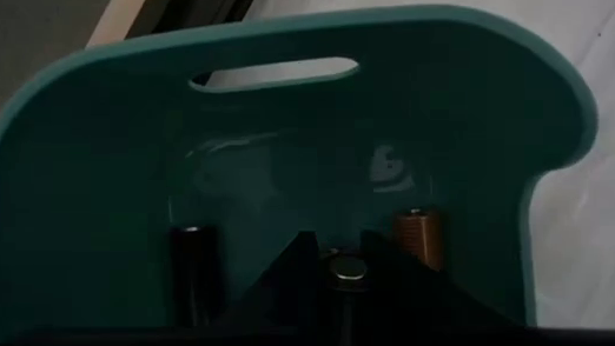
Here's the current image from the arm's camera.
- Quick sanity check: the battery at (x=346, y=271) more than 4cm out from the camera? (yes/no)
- yes
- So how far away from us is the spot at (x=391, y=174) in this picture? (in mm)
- Around 110mm.
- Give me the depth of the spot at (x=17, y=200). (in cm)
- Estimated at 7.0cm.
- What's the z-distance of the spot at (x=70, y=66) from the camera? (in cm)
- 6.3cm.
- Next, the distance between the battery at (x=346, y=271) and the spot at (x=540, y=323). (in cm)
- 7.2cm or so.
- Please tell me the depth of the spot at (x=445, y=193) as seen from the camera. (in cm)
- Its depth is about 10.6cm.
